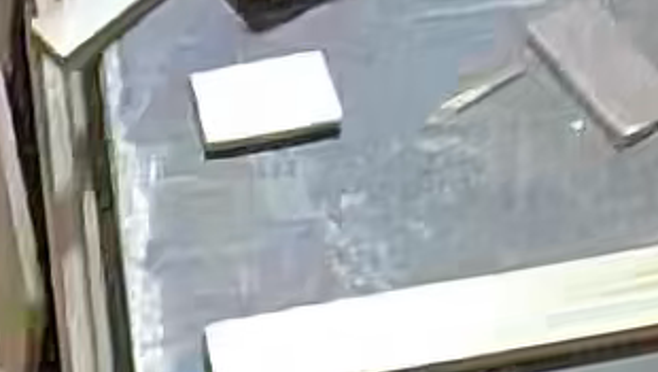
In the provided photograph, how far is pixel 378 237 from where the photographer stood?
2.297ft

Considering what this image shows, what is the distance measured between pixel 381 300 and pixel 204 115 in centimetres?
14.8

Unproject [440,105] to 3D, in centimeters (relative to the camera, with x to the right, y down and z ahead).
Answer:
(6.2, -4.5, 73.3)

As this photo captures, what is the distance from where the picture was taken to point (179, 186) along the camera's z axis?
702 mm

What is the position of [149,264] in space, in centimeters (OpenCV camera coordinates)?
(-9.4, 4.1, 67.1)

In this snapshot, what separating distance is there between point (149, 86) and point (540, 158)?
0.22 m

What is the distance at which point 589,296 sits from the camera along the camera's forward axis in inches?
26.34

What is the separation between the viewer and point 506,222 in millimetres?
712

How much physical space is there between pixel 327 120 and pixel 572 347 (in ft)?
0.59

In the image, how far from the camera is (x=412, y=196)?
71.1 centimetres

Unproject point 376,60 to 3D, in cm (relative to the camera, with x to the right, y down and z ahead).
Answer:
(2.7, -7.1, 74.4)

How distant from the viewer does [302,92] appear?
727 mm

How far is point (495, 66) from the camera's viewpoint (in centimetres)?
74.5

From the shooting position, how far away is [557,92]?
2.431 feet

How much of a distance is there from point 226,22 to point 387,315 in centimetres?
21.8

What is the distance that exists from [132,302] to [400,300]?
13.7cm

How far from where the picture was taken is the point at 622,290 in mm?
673

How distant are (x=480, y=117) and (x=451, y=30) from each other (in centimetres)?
5.8
